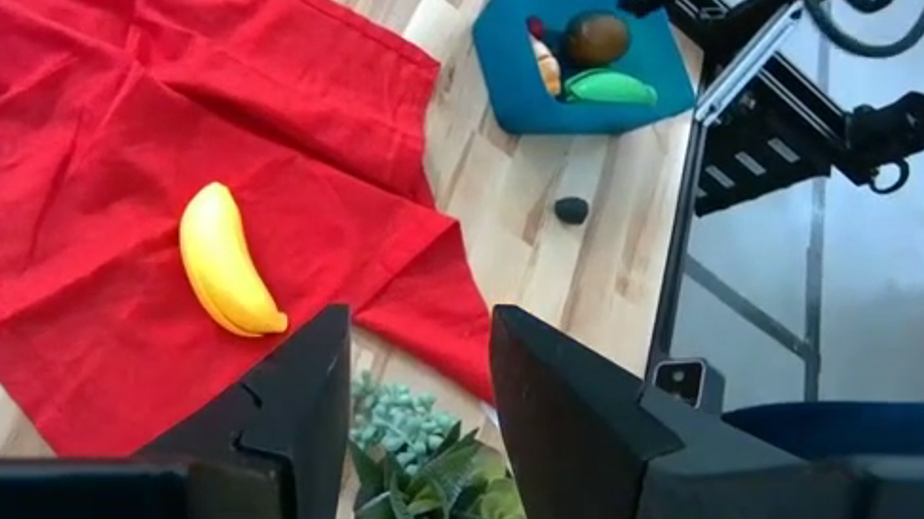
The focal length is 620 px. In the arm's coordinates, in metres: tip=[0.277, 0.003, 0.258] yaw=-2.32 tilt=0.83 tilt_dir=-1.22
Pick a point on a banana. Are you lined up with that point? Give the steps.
Banana: pixel (225, 280)
Spot straight below the gripper: (175, 426)
Gap right in the image ≈ 0.013 m
Gap up in the image ≈ 0.078 m
Image right, in the arm's axes = (cos(yaw), sin(yaw)) = (cos(-2.32), sin(-2.32)) = (-0.681, -0.732)
Image up, in the arm's axes = (-sin(yaw), cos(yaw)) = (0.732, -0.681)
Move = gap right × image right + gap up × image up = 0.013 × (-0.681, -0.732) + 0.078 × (0.732, -0.681) = (0.048, -0.063) m
New position = tip + move = (0.277, 0.003) + (0.048, -0.063) = (0.325, -0.060) m
Distance to move = √(0.048² + (-0.063)²) = 0.079 m
Lined up (within 0.02 m)? 0.079 ≥ 0.02, so no
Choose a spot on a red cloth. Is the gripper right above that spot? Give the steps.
Red cloth: pixel (80, 65)
Spot straight below the gripper: (175, 426)
Gap right in the image ≈ -0.081 m
Gap up in the image ≈ 0.202 m
Image right, in the arm's axes = (cos(yaw), sin(yaw)) = (cos(-2.32), sin(-2.32)) = (-0.681, -0.732)
Image up, in the arm's axes = (-sin(yaw), cos(yaw)) = (0.732, -0.681)
Move = gap right × image right + gap up × image up = -0.081 × (-0.681, -0.732) + 0.202 × (0.732, -0.681) = (0.203, -0.078) m
New position = tip + move = (0.277, 0.003) + (0.203, -0.078) = (0.480, -0.075) m
Distance to move = √(0.203² + (-0.078)²) = 0.217 m
Lined up (within 0.02 m)? 0.217 ≥ 0.02, so no
